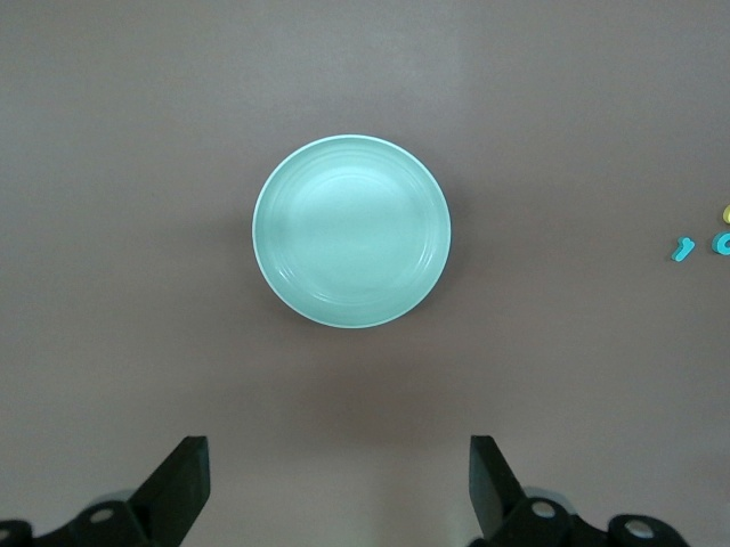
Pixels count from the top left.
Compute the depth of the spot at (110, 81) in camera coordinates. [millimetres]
412
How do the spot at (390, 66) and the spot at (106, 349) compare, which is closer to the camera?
spot at (390, 66)
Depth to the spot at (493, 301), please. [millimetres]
496
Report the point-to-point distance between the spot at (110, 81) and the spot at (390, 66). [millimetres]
265
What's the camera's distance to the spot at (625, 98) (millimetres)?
434
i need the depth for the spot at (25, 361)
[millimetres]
498
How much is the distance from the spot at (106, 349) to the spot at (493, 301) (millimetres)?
440
